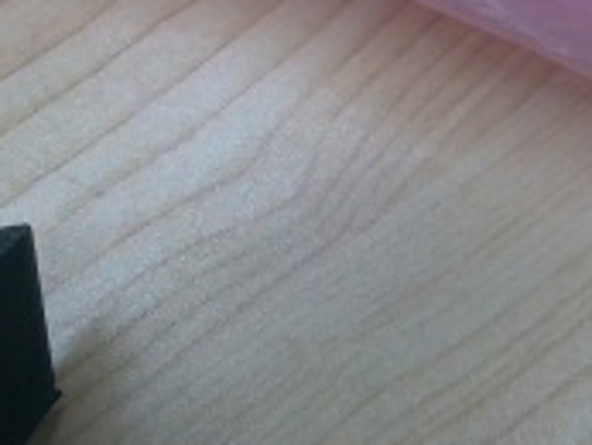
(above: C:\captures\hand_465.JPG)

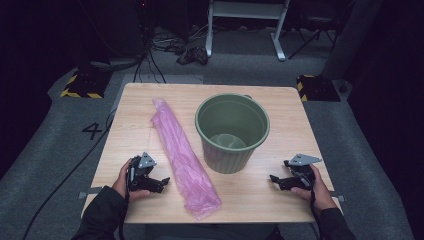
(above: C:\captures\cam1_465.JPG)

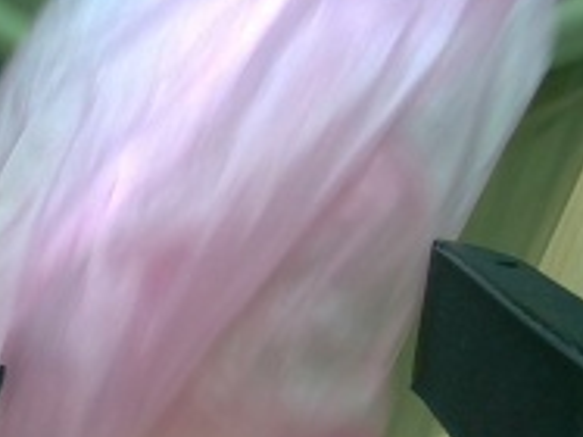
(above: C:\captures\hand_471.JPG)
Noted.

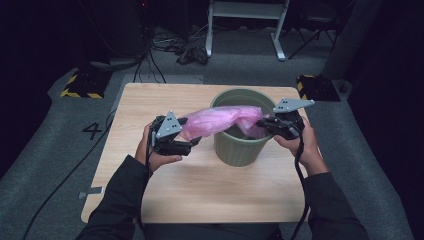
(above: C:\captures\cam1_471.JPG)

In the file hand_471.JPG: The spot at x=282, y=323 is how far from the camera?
Roughly 106 millimetres.

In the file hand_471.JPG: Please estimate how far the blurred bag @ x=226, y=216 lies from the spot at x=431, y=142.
Estimated: 37 millimetres.

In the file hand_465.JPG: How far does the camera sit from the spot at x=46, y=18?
Close to 129 millimetres.

